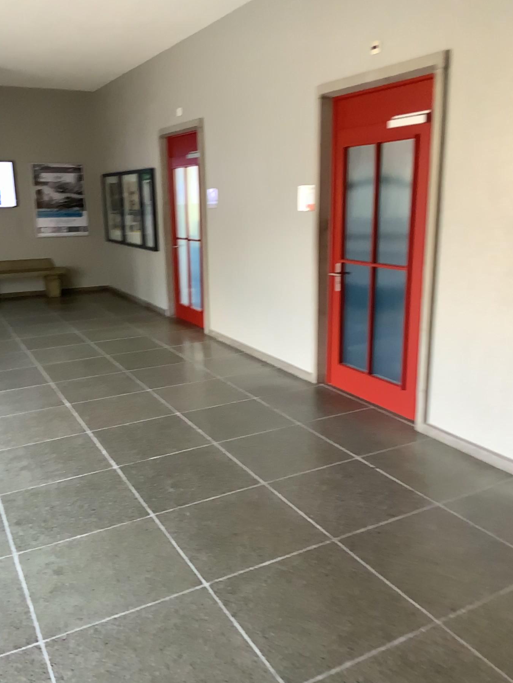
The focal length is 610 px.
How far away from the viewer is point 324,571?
2.70 metres

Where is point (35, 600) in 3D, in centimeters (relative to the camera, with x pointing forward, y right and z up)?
(252, -92, -108)

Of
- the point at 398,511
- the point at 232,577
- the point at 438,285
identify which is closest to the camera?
the point at 232,577

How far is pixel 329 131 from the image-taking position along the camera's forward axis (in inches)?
184

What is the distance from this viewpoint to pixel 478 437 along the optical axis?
383cm

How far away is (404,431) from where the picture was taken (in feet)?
13.9

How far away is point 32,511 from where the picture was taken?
3219mm

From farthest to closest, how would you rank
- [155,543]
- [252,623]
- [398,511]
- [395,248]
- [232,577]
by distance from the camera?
1. [395,248]
2. [398,511]
3. [155,543]
4. [232,577]
5. [252,623]

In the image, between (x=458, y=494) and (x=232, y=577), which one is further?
(x=458, y=494)

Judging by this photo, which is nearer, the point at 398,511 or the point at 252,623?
the point at 252,623

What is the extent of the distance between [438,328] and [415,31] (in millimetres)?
1911

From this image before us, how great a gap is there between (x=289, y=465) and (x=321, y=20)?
3317 mm

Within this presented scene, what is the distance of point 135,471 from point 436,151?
8.98 ft

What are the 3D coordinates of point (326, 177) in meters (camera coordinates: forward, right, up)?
(4.77, 0.56, 1.29)

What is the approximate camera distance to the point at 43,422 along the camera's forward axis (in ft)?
14.7

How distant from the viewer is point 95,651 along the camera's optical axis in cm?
224

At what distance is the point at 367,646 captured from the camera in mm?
2254

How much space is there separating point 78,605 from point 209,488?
1113 mm

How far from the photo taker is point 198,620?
2.40 m

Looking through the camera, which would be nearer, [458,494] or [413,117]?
[458,494]

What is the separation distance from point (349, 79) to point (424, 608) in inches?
140

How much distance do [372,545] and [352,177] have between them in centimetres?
289

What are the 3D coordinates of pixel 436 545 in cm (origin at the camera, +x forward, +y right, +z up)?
(288, 85, -96)
